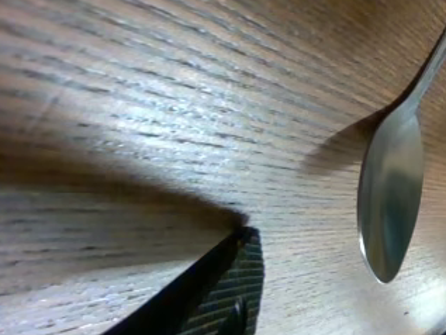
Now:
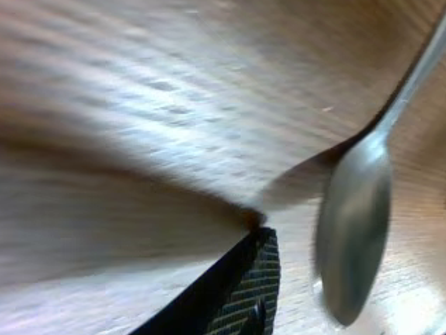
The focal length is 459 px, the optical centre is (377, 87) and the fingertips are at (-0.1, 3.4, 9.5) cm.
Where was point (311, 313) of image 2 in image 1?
[346, 285]
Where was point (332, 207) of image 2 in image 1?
[372, 171]
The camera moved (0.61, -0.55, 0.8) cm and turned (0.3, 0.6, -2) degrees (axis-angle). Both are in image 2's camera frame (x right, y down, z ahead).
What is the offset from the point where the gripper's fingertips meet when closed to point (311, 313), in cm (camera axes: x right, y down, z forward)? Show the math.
Match in image 1: (346, 285)
Lens distortion: small
With the camera's turn undone = (346, 285) rotated by (-0.3, -0.6, 2) degrees = (334, 287)
Shift in y = 287 - 313 = -26 px
Pixels from centre = 287 - 87 = 200 px
Depth = (focal length * move down - pixels from centre * move ahead) / shift = (459 * (-0.55) - 200 * 0.8) / (-26) = (-252.45 - 160) / (-26) = -412.45 / (-26) = 15.9 cm
Right of the camera = (x - centre x) * depth / focal length = (311 - 377) * 15.9 / 459 = -2.3 cm
Down from the camera = (y - centre y) * depth / focal length = (313 - 87) * 15.9 / 459 = 7.8 cm
From the fingertips = (right, down, depth) - fingertips = (-2.3, 7.8, 15.9) - (-0.1, 3.4, 9.5) = (-2.2, 4.4, 6.4) cm
Would closing now pinch that exact spot? no
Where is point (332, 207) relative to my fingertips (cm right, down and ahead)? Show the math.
Match in image 1: (372, 171)
Lens distortion: small
With the camera's turn undone = (372, 171) rotated by (-0.3, -0.6, 2) degrees = (364, 173)
Shift in y = 173 - 207 = -34 px
Pixels from centre = 173 - 87 = 86 px
Depth = (focal length * move down - pixels from centre * move ahead) / shift = (459 * (-0.55) - 86 * 0.8) / (-34) = (-252.45 - 68.8) / (-34) = -321.25 / (-34) = 9.4 cm
Right of the camera = (x - centre x) * depth / focal length = (332 - 377) * 9.4 / 459 = -0.9 cm
Down from the camera = (y - centre y) * depth / focal length = (207 - 87) * 9.4 / 459 = 2.5 cm
From the fingertips = (right, down, depth) - fingertips = (-0.9, 2.5, 9.4) - (-0.1, 3.4, 9.5) = (-0.8, -0.9, -0.1) cm
Would closing now pinch that exact spot? yes
